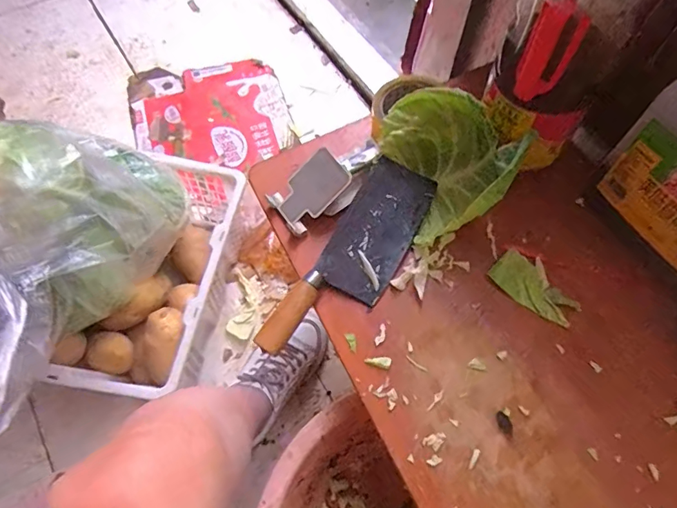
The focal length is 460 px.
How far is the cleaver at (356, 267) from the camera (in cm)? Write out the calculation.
Edge pixels: (405, 167), (275, 353)
Physical size ≈ 25.6 cm
Size in pixels = √((405 − 275)² + (353 − 167)²) = 227 px
Distance = focal length × physical size ÷ size in pixels = 460 × 25.6 ÷ 227 = 51.9 cm
